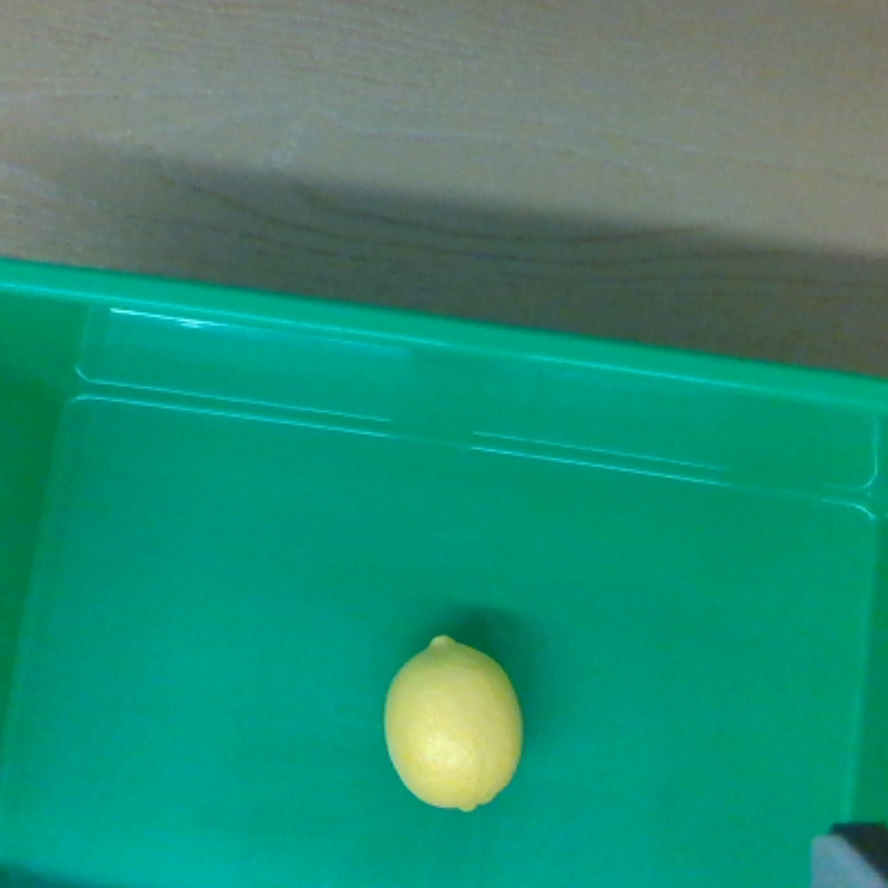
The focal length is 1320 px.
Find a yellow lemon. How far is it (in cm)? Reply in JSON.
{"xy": [452, 719], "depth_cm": 49.6}
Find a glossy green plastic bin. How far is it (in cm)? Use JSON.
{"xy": [163, 519], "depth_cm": 55.5}
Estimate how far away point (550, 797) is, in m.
0.543
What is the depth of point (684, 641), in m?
0.549
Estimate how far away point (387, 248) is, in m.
0.570
